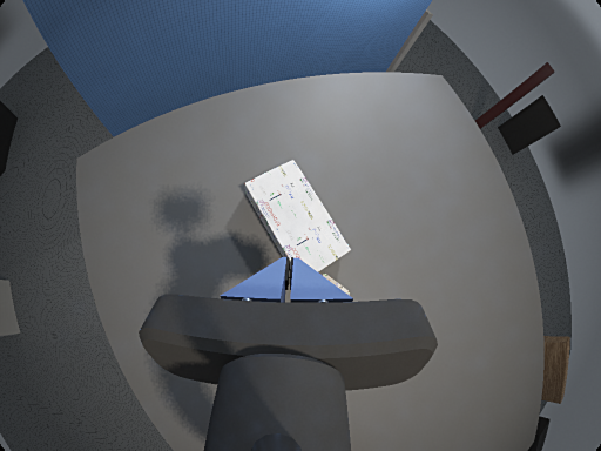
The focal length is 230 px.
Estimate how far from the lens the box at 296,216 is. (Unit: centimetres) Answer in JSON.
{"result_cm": 31.6}
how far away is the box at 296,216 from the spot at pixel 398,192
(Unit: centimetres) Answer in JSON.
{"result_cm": 21.7}
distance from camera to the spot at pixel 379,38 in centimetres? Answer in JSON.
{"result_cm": 59.3}
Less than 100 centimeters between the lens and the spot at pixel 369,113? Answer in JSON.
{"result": true}
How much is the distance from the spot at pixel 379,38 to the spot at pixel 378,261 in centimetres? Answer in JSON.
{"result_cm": 76.8}
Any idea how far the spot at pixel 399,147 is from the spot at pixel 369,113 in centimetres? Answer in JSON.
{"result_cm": 9.8}
